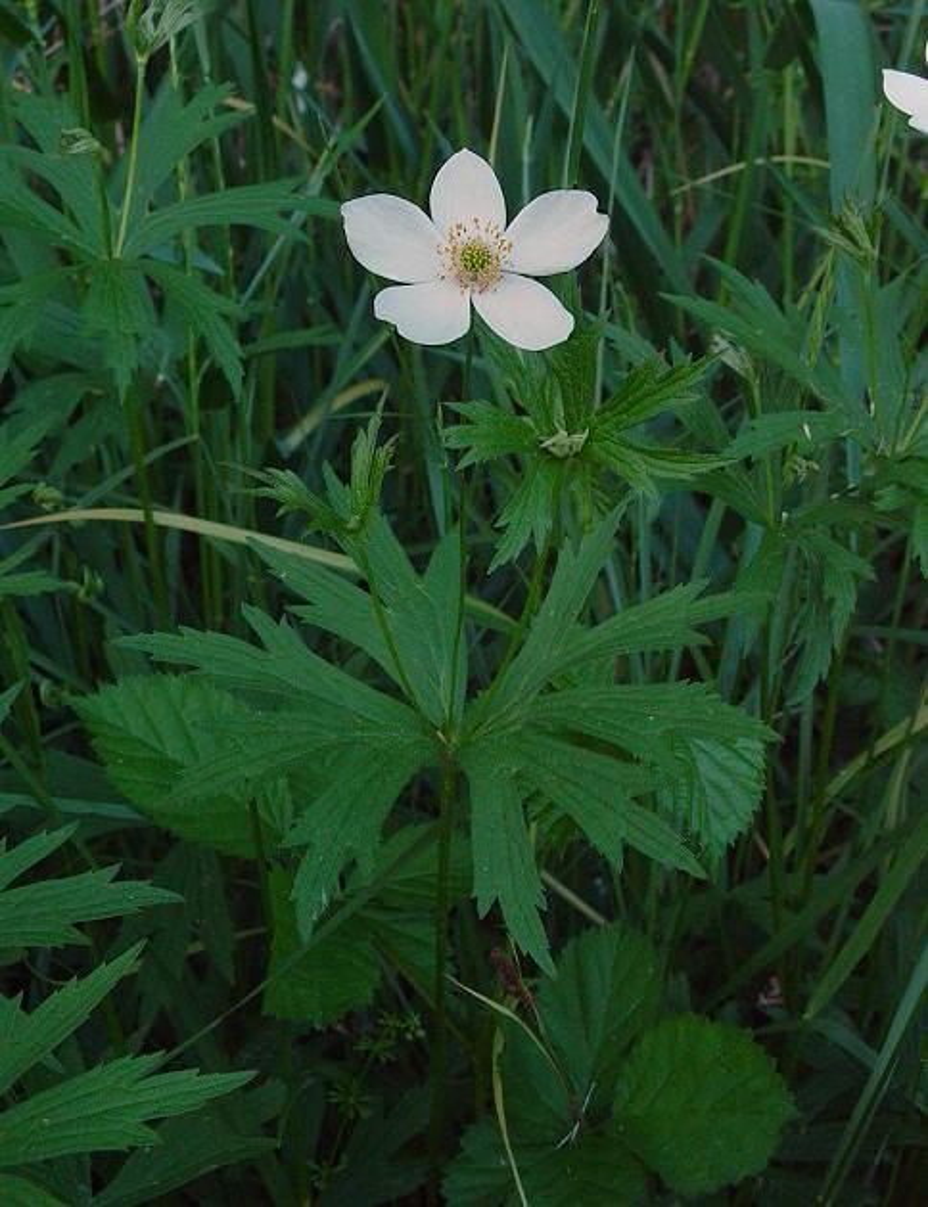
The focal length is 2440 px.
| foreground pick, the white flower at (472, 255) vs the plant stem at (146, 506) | white flower |
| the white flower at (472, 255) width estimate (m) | 0.04 |
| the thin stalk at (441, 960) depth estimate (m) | 0.41 |
